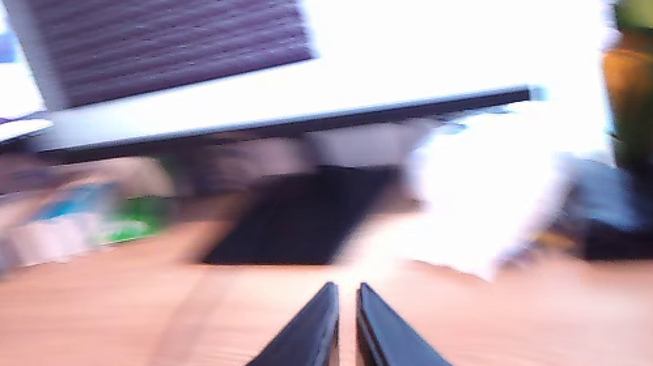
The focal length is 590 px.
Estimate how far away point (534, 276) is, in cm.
42.9
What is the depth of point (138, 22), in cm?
54.3
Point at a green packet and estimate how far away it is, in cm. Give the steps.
Pixel: (140, 217)
Edge pixels: (103, 223), (168, 213)
Apparent size = √((168 − 103)² + (223 − 213)²) = 66 px
Actual size ≈ 8.6 cm
Depth = focal length × actual size / apparent size = 590 × 8.6 / 66 = 76.9 cm
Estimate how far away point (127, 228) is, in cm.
72.0
